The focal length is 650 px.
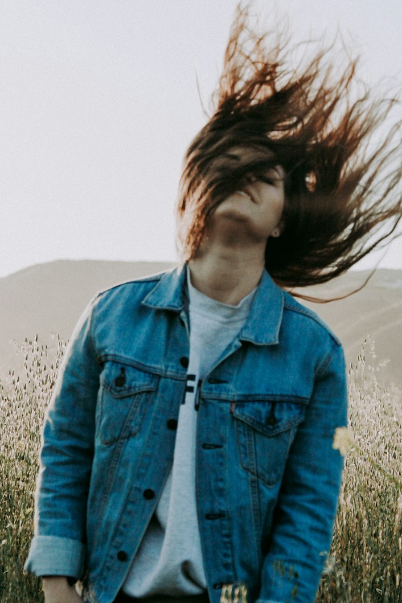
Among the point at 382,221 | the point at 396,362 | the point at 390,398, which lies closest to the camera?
the point at 382,221

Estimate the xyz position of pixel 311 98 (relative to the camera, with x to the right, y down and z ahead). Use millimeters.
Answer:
(256, -469, 1547)

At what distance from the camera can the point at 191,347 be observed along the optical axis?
1.35m

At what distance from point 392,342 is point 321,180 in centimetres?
2344

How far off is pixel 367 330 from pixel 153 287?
25.4 metres

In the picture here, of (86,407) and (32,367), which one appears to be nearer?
(86,407)

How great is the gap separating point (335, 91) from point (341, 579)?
1.46 m

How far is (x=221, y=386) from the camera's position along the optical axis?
1.31m

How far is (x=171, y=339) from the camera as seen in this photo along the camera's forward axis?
135 centimetres

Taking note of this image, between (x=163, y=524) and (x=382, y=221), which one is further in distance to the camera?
(x=382, y=221)

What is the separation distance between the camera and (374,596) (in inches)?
85.1

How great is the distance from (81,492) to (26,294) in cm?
3476

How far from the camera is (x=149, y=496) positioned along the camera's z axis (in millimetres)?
1250

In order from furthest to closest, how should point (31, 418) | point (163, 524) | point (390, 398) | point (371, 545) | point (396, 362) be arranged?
point (396, 362)
point (390, 398)
point (31, 418)
point (371, 545)
point (163, 524)

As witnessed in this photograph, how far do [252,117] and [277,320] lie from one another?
1.50 ft

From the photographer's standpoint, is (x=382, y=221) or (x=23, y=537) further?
(x=23, y=537)

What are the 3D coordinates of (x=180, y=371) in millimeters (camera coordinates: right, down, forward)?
(-41, 142, 1317)

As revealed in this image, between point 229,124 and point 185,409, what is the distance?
24.7 inches

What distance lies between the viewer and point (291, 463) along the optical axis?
1327mm

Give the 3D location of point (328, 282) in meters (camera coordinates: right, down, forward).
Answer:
(0.34, -0.05, 1.78)

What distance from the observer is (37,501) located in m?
1.31

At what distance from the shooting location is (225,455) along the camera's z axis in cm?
127

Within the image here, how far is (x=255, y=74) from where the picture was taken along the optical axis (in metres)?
1.52
